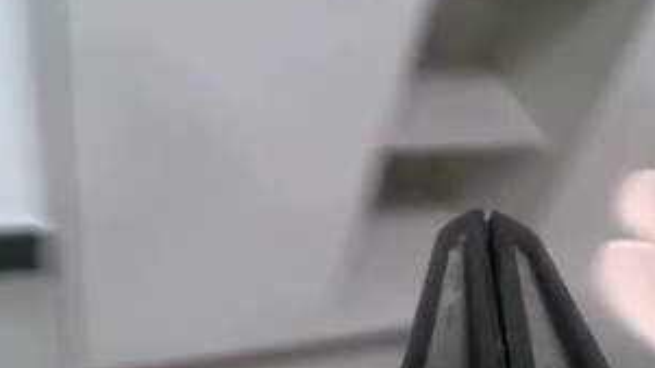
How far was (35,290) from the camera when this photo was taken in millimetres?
863

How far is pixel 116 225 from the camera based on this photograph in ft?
1.72

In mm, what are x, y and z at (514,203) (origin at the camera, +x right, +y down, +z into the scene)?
(205, 21, 766)

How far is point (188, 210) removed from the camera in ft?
1.77

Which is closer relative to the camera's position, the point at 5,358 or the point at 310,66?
the point at 310,66

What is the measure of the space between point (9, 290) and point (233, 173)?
45.0 centimetres

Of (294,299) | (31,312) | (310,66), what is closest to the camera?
(310,66)

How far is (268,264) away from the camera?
609 mm

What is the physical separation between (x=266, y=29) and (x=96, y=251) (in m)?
0.20

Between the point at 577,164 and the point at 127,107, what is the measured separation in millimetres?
429

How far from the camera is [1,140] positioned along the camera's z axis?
2.435 feet

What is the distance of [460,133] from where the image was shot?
2.372 feet

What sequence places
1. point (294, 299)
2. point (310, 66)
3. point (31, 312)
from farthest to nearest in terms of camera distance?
point (31, 312) > point (294, 299) > point (310, 66)

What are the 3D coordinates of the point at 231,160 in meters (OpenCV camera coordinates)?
(-0.067, -0.016, 0.526)

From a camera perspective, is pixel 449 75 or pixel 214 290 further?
pixel 449 75

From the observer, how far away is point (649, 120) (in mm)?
641

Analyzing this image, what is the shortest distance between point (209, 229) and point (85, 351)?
150 mm

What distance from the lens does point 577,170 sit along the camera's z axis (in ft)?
2.27

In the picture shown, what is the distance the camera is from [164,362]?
25.29 inches

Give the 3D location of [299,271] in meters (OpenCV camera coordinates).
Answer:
(-0.025, 0.077, 0.629)

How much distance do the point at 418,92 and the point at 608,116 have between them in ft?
0.69

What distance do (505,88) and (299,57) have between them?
14.48 inches
